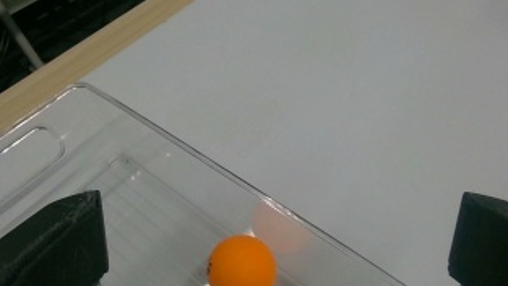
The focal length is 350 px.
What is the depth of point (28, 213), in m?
0.282
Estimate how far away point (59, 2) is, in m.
1.695
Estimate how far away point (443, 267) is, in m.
0.218
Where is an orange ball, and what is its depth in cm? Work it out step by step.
Location: (241, 260)
Opposite edges: (208, 271), (275, 271)
Apparent span = 275 - 208 = 67 px
True span ≈ 3.7 cm
Depth = focal length × true span / apparent span = 350 × 3.7 / 67 = 19.3 cm
